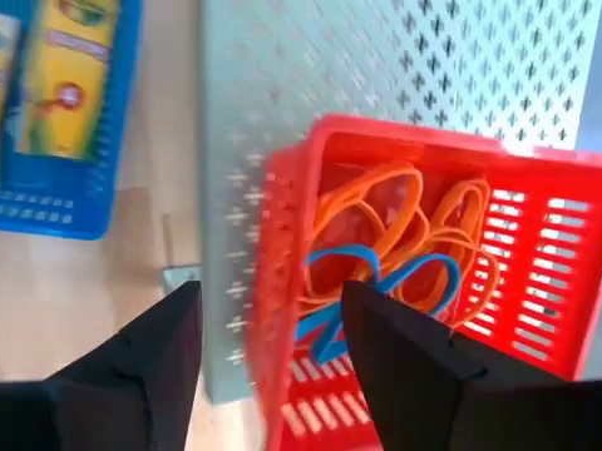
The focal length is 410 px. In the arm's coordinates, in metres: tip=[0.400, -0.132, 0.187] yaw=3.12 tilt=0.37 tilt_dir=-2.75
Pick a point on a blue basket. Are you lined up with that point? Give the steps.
Blue basket: pixel (53, 196)
Where the gripper would land: (165, 196)
Offset right in the image ≈ -0.069 m
Offset up in the image ≈ 0.008 m
Image right, in the arm's axes = (cos(yaw), sin(yaw)) = (cos(3.12), sin(3.12)) = (-1.000, 0.022)
Image up, in the arm's axes = (-sin(yaw), cos(yaw)) = (-0.022, -1.000)
Move = offset right * image right + offset up * image up = -0.069 * (-1.000, 0.022) + 0.008 * (-0.022, -1.000) = (0.069, -0.010) m
Target = tip + move = (0.400, -0.132) + (0.069, -0.010) = (0.469, -0.142) m
Length of the move = sqrt(0.069^2 + (-0.010)^2) = 0.070 m
Lined up (within 0.02 m)? 0.070 >= 0.02, so no
